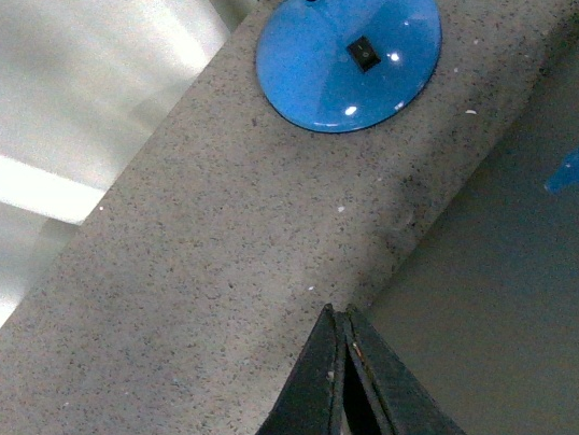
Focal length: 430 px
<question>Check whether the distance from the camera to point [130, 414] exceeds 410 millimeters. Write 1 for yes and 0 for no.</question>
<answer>0</answer>
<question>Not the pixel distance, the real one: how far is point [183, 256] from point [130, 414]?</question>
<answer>Looks like 120 millimeters.</answer>
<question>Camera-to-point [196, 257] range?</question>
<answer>The camera is 325 millimeters from point [196, 257].</answer>
